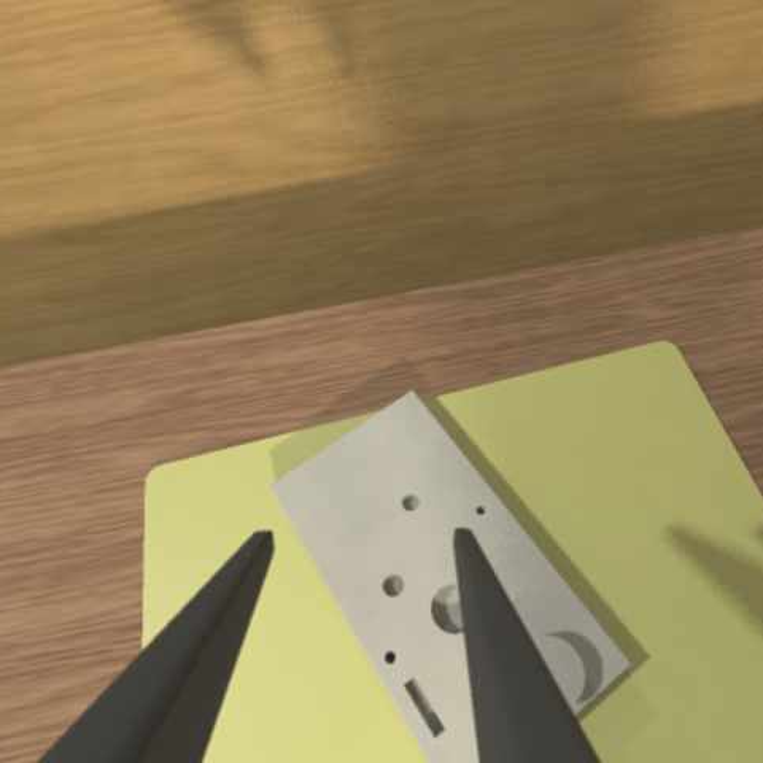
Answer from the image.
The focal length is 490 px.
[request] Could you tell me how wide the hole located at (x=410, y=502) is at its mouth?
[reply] around 0.9 cm
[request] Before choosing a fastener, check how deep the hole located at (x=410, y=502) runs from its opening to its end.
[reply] around 0.5 cm
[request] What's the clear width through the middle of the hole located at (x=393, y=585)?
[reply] around 1.0 cm
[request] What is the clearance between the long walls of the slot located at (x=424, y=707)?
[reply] around 0.6 cm
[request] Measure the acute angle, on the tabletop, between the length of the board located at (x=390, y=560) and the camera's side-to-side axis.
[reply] around 57 degrees
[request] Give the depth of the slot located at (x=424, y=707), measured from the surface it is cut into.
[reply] around 0.6 cm
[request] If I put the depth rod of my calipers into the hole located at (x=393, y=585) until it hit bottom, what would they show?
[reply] around 0.6 cm
